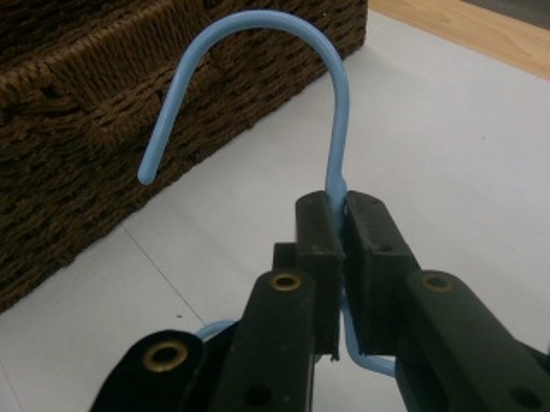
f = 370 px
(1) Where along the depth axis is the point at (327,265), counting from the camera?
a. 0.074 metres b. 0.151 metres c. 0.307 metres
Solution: a
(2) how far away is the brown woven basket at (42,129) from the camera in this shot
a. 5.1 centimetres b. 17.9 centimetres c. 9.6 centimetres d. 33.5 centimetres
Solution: b
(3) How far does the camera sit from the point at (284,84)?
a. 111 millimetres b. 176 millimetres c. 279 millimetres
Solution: c
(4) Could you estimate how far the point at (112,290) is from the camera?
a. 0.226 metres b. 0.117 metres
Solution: a
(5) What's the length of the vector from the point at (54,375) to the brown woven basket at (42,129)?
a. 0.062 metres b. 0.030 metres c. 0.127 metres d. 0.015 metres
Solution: c
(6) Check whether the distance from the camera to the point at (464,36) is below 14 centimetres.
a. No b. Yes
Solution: a
